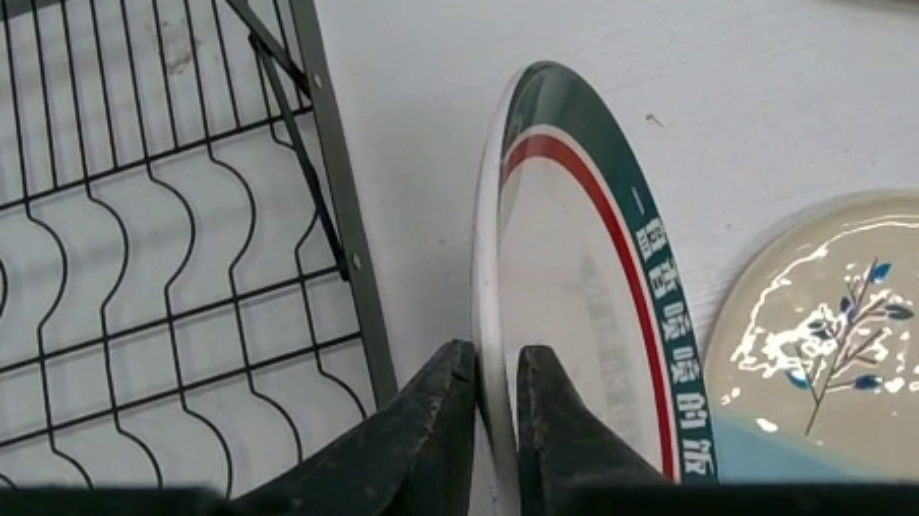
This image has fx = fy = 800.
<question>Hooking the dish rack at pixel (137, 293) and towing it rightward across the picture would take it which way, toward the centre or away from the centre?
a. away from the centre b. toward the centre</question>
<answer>b</answer>
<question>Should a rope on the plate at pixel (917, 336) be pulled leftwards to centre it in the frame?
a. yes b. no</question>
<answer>a</answer>
